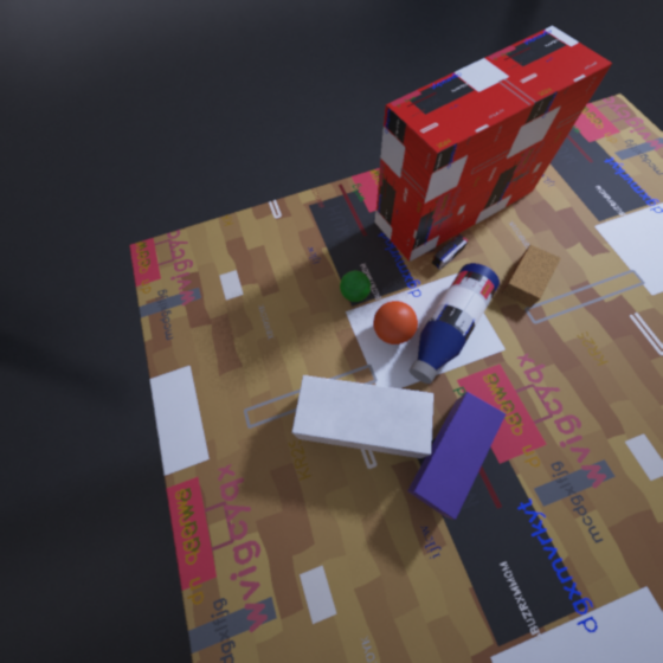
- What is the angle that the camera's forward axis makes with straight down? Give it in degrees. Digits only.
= 23
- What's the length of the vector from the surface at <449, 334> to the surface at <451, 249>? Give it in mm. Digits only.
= 151
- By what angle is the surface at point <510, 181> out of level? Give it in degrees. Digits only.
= 90
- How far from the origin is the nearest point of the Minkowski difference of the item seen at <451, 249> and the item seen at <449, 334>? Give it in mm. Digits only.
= 24
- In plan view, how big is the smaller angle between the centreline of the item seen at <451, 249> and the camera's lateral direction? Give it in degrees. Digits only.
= 43
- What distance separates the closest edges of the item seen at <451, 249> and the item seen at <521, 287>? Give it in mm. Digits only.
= 75
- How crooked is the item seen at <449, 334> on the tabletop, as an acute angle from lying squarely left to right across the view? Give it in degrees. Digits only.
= 56
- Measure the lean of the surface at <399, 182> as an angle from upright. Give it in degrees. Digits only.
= 0
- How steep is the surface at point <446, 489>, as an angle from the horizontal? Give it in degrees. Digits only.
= 0
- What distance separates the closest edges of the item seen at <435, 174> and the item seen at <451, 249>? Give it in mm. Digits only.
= 9
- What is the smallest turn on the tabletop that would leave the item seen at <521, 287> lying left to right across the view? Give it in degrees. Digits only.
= 56
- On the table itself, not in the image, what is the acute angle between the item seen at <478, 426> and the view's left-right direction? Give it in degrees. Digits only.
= 56
